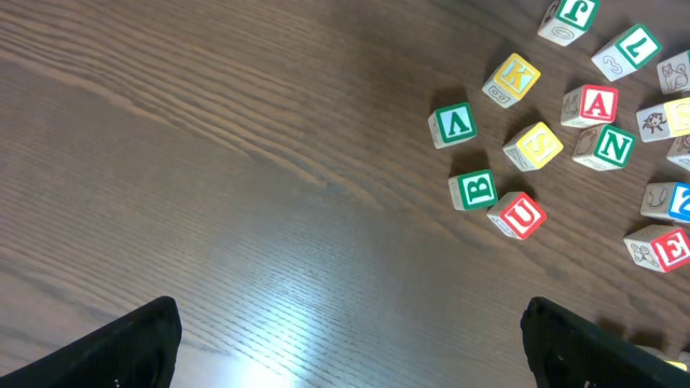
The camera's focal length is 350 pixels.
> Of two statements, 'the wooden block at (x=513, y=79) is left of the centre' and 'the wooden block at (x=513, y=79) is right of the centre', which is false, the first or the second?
the first
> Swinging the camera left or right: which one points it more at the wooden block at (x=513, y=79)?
right
